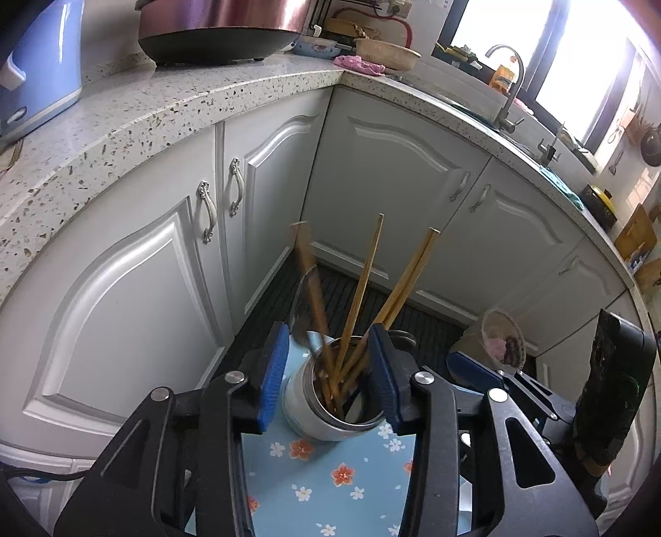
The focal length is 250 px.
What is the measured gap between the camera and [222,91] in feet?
0.653

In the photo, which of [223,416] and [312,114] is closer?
[223,416]

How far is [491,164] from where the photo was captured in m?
0.532

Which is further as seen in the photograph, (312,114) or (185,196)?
(312,114)

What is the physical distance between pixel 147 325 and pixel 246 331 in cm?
54.2

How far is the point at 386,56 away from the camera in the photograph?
0.617 m

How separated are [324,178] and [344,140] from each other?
0.488 ft

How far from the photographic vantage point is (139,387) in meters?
0.287

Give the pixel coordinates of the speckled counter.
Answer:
[136,119]

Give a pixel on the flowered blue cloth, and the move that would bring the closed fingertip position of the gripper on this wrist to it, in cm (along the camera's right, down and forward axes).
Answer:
(326, 479), offset (-0.1, 21.4, 9.7)

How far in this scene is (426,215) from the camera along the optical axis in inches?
28.68

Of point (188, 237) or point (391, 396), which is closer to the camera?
point (391, 396)

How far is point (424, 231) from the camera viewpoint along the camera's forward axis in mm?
774

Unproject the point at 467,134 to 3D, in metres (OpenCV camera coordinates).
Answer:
(0.346, -0.333, 0.493)

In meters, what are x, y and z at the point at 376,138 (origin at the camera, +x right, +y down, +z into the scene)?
(0.134, -0.358, 0.616)

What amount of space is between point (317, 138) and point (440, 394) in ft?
2.345

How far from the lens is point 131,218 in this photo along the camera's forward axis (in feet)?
0.628

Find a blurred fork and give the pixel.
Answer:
(303, 308)

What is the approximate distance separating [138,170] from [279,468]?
34.4 cm

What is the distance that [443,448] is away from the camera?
48mm
